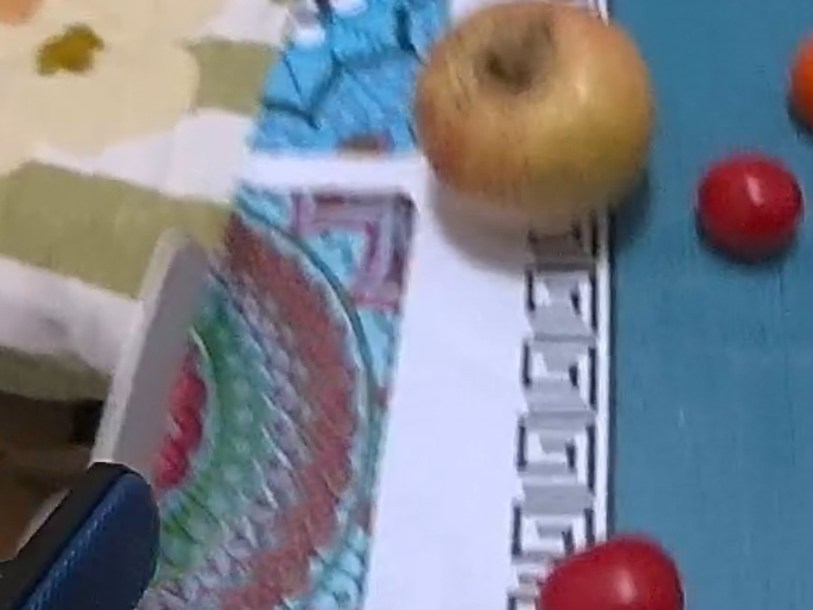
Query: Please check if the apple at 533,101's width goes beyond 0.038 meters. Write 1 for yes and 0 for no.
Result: 1
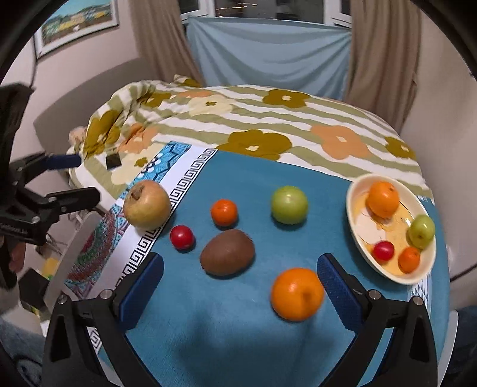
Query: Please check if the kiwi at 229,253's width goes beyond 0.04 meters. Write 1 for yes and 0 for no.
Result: 1
